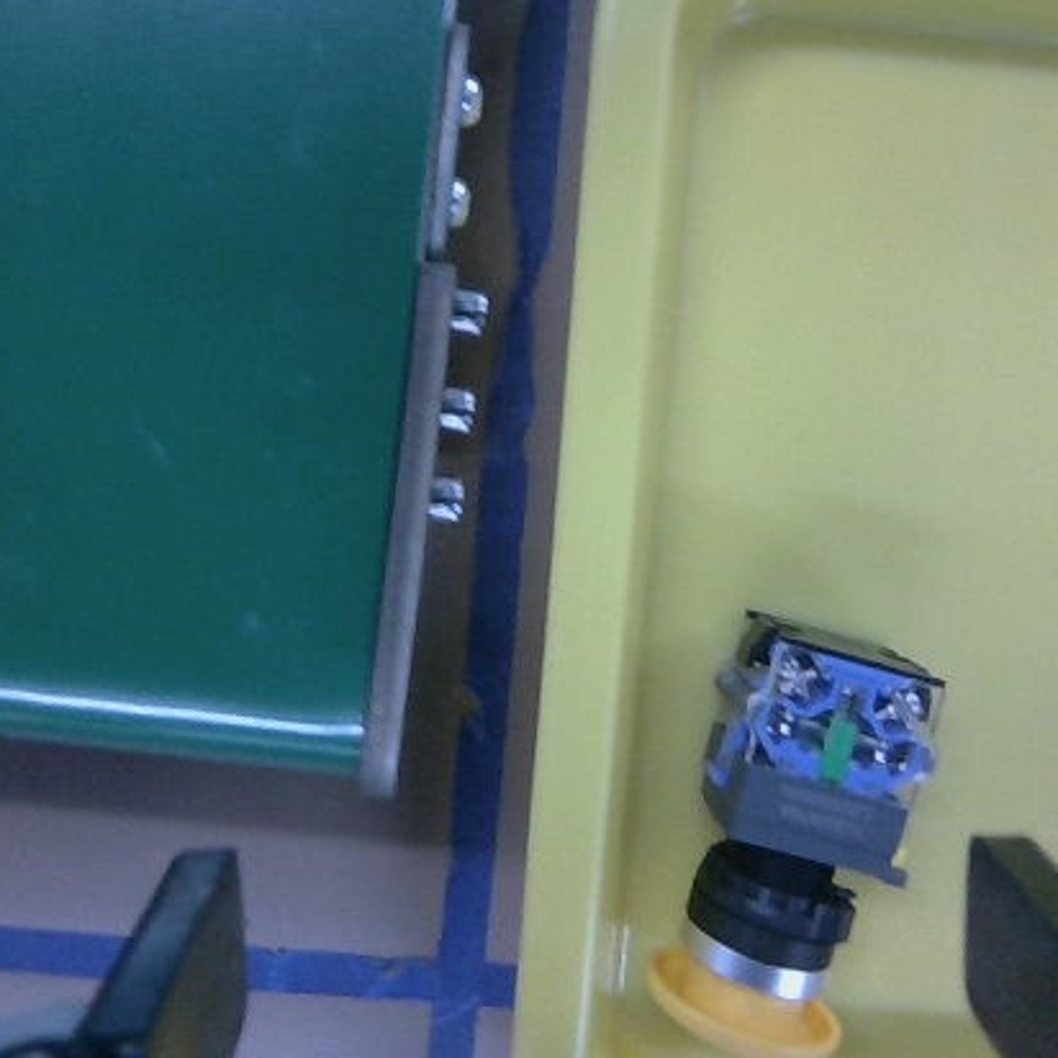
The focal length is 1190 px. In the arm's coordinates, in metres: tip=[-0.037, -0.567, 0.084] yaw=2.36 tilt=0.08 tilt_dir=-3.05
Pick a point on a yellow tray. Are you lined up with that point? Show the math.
Yellow tray: pixel (951, 306)
Spot straight below the gripper: (556, 734)
Error right in the picture ≈ 0.084 m
Error up in the picture ≈ 0.080 m
Picture right, in the arm's axes = (cos(yaw), sin(yaw)) = (cos(2.36), sin(2.36)) = (-0.710, 0.704)
Picture up, in the arm's axes = (-sin(yaw), cos(yaw)) = (-0.704, -0.710)
Move = error right × picture right + error up × picture up = 0.084 × (-0.710, 0.704) + 0.080 × (-0.704, -0.710) = (-0.116, 0.002) m
New position = tip + move = (-0.037, -0.567) + (-0.116, 0.002) = (-0.153, -0.565) m
Length of the move = √((-0.116)² + 0.002²) = 0.116 m
Lined up (within 0.02 m)? 0.116 ≥ 0.02, so no
